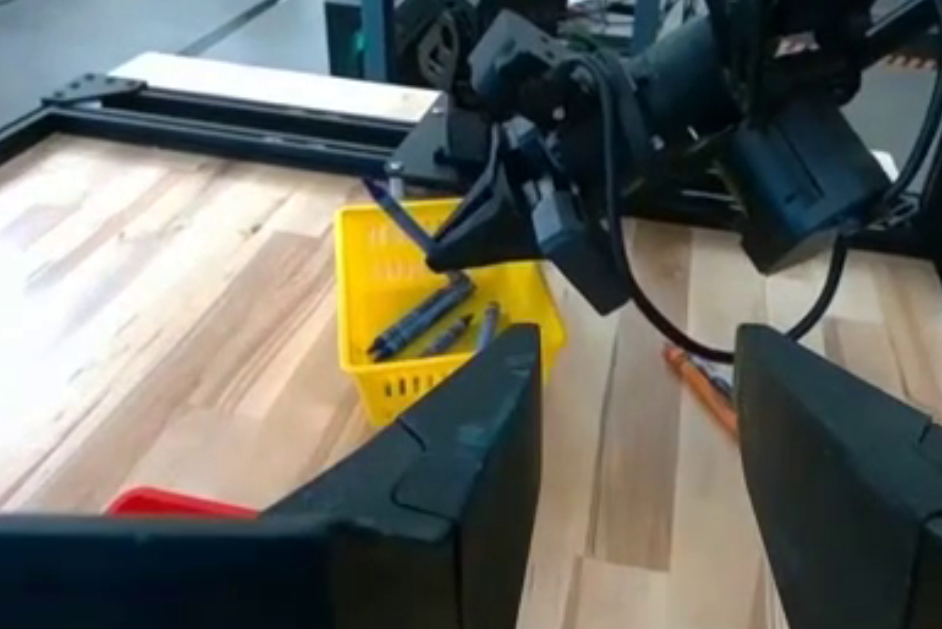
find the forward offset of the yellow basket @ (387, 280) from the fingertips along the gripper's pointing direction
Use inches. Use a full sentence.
The approach-axis offset between the TCP and the yellow basket @ (387, 280) is 15.0 inches.
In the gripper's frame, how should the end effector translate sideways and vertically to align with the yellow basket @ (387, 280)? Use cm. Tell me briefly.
You'd move 13.4 centimetres to the left and 15.5 centimetres down.
